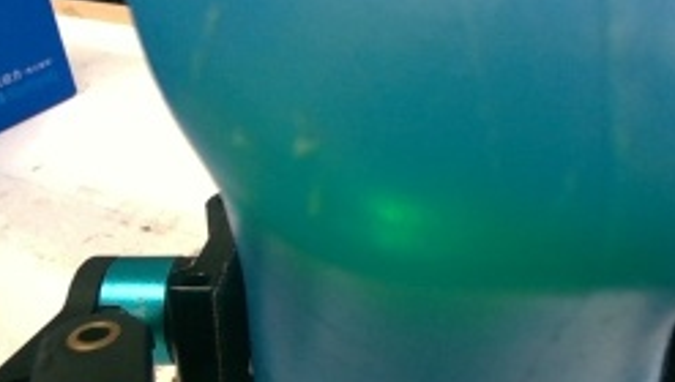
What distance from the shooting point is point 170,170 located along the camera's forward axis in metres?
0.30

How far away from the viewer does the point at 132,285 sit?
81 millimetres

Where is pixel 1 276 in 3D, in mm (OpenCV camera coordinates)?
(-136, 35, 243)

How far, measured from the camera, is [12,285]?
0.24 meters

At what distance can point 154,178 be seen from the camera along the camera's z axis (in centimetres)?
30.0

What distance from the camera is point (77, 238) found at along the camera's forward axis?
0.26 metres

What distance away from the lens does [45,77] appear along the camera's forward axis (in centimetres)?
36.8

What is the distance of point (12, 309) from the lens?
226mm

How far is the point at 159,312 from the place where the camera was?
0.262 feet

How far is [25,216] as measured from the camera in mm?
278

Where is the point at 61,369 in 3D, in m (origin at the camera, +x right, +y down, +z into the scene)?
(-0.028, 0.018, 0.061)

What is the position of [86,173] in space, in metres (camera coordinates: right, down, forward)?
(-0.129, -0.009, 0.307)
